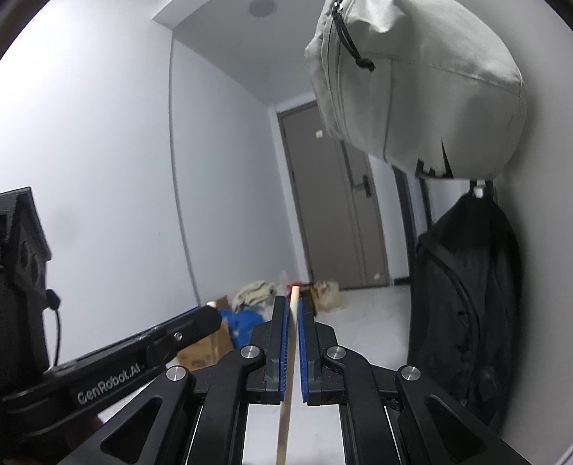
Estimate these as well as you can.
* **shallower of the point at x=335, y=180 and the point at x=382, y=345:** the point at x=382, y=345
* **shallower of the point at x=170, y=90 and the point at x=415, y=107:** the point at x=415, y=107
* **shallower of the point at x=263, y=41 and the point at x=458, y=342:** the point at x=458, y=342
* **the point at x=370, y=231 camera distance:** 2.23 m
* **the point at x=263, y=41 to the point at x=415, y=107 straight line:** 2.53 m
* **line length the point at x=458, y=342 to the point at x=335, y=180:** 2.28 m
